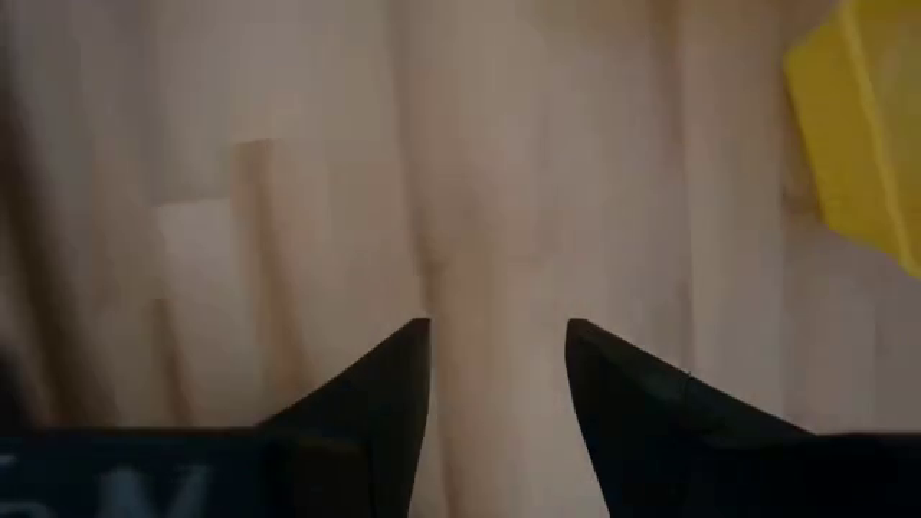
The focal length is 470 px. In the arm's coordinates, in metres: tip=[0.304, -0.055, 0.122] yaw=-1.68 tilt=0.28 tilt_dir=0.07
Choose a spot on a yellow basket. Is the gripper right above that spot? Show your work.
Yellow basket: pixel (865, 130)
Spot straight below the gripper: (498, 278)
Gap right in the picture: about 0.152 m
Gap up in the picture: about 0.067 m
Picture right, in the arm's axes = (cos(yaw), sin(yaw)) = (cos(-1.68), sin(-1.68)) = (-0.109, -0.994)
Picture up, in the arm's axes = (-sin(yaw), cos(yaw)) = (0.994, -0.109)
Move = gap right * picture right + gap up * picture up = 0.152 * (-0.109, -0.994) + 0.067 * (0.994, -0.109) = (0.050, -0.158) m
Target = tip + move = (0.304, -0.055) + (0.050, -0.158) = (0.354, -0.213) m
Length of the move = sqrt(0.050^2 + (-0.158)^2) = 0.166 m
Lined up (within 0.02 m)? 0.166 >= 0.02, so no
